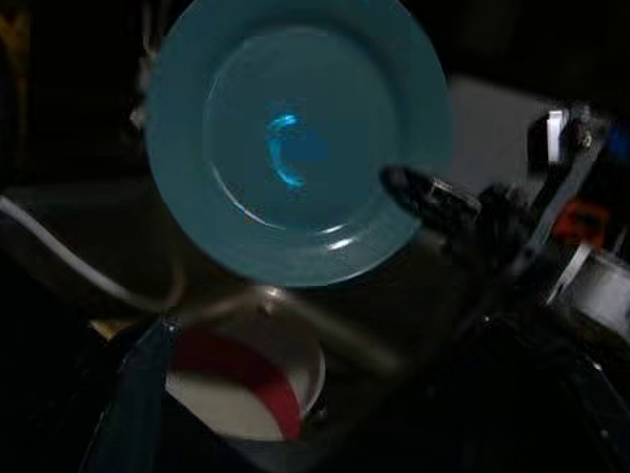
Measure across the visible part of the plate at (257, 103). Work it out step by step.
Actual size: about 16.5 cm
Opposite edges: (159, 55), (384, 166)
Apparent size = sqrt((384 - 159)^2 + (166 - 55)^2) = 251 px
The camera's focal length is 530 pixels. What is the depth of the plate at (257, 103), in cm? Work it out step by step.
Depth = focal length * actual size / apparent size = 530 * 16.5 / 251 = 34.8 cm
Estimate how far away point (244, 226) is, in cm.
35.8
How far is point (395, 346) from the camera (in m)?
0.72
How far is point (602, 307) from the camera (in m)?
0.31
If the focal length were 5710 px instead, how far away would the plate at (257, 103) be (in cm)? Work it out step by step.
Depth = focal length * actual size / apparent size = 5710 * 16.5 / 251 = 375.4 cm
